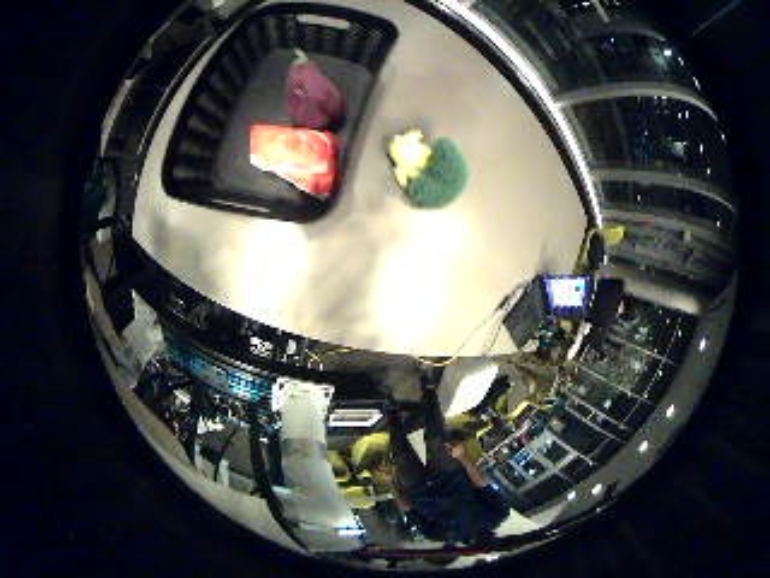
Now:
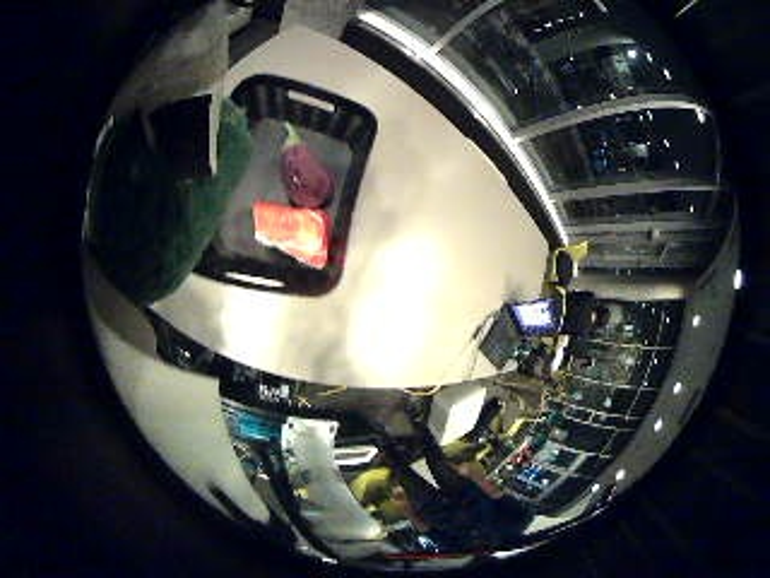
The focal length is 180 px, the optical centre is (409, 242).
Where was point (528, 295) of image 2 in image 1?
[560, 270]
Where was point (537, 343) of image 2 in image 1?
[558, 327]
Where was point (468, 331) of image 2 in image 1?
[493, 299]
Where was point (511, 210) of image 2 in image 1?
[552, 175]
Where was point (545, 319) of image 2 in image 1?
[576, 299]
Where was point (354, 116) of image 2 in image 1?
[373, 33]
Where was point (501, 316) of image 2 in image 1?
[531, 289]
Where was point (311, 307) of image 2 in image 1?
[313, 249]
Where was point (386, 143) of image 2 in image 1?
[412, 70]
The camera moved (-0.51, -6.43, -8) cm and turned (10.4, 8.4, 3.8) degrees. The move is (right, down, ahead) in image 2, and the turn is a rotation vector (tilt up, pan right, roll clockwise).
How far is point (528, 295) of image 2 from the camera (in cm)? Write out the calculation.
In image 1: (560, 270)
Lens distortion: too large to triangulate
Depth by eye: about 95.0 cm
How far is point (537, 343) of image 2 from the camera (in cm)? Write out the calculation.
In image 1: (558, 327)
Lens distortion: too large to triangulate
Depth by eye: about 240.9 cm
